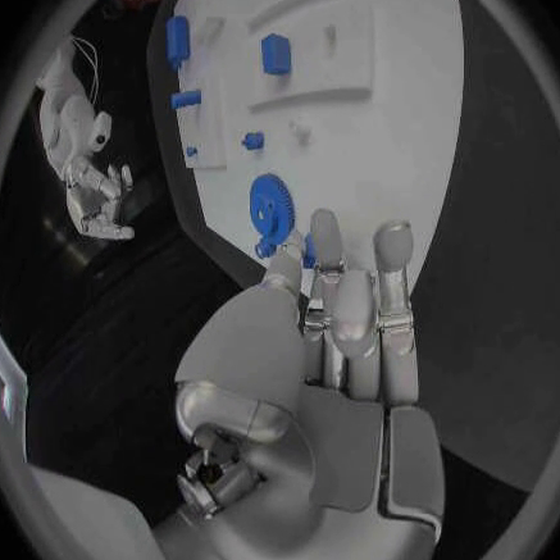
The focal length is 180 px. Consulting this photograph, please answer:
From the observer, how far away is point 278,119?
0.125 m

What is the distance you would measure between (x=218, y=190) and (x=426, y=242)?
10.25 inches

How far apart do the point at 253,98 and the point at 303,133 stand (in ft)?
0.215

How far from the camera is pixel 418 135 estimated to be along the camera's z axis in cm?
6.4

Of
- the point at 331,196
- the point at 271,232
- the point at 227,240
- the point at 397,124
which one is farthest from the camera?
the point at 227,240

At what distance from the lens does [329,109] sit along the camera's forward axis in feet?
0.307

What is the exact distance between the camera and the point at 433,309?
0.100 metres

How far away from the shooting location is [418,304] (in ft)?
0.364

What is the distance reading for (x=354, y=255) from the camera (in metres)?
0.132

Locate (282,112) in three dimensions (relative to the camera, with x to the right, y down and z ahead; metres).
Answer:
(0.001, -0.111, 0.119)

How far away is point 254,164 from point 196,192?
23.0 cm

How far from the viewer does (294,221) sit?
0.528 ft

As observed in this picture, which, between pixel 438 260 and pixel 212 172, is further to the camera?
pixel 212 172

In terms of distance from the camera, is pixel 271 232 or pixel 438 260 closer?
pixel 438 260

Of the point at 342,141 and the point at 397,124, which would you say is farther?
the point at 342,141

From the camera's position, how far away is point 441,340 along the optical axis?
3.94 inches

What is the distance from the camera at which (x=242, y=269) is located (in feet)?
1.034

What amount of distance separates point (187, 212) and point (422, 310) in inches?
20.51

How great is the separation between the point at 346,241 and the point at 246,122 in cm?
13.6

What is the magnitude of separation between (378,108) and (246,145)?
114mm

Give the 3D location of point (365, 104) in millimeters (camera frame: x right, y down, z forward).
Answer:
(51, -87, 77)

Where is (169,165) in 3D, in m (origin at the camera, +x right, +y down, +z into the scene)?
(-0.335, -0.275, 0.424)

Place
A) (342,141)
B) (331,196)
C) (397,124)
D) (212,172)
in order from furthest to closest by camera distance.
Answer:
(212,172)
(331,196)
(342,141)
(397,124)
